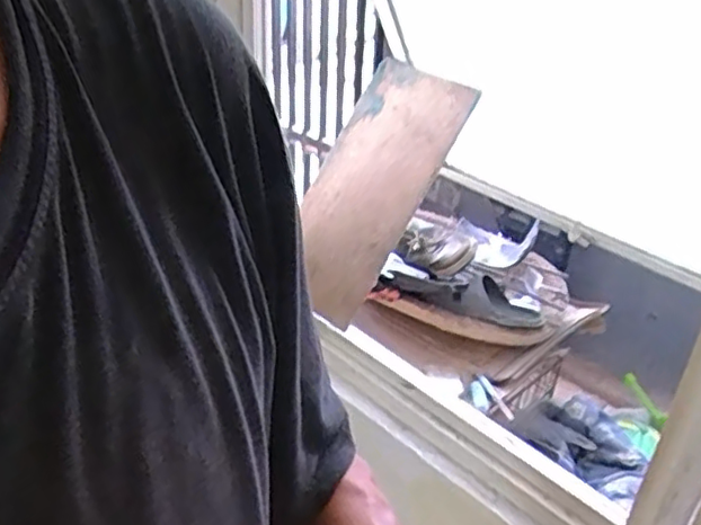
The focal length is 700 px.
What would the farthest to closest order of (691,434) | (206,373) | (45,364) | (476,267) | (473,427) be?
(476,267) → (473,427) → (691,434) → (206,373) → (45,364)

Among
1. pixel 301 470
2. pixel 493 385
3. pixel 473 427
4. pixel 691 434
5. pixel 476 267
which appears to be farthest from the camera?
pixel 476 267

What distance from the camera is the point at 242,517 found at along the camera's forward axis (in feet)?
0.84

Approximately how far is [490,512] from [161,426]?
86.0cm

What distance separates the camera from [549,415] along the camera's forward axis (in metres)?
1.34

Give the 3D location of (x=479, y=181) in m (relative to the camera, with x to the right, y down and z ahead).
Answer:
(0.274, -0.171, 1.495)

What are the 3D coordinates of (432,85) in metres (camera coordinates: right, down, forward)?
(0.139, -0.303, 1.202)

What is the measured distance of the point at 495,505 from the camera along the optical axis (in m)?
0.99

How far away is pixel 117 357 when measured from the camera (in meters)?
0.21

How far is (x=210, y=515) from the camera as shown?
0.24m

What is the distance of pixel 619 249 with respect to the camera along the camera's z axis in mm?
1278

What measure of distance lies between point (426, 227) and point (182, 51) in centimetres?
123.8

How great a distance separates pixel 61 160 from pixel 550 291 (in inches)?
52.07

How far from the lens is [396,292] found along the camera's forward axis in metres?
1.38

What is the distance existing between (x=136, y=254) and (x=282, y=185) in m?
0.09

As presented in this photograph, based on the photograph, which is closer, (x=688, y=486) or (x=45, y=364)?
(x=45, y=364)

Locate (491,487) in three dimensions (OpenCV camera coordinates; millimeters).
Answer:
(200, 317, 994)

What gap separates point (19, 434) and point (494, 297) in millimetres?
1251

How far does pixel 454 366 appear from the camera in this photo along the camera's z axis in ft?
4.46

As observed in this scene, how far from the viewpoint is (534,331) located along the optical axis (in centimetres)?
134.9

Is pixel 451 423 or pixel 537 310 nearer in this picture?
pixel 451 423

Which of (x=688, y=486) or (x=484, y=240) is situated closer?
(x=688, y=486)

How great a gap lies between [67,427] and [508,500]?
0.88 meters
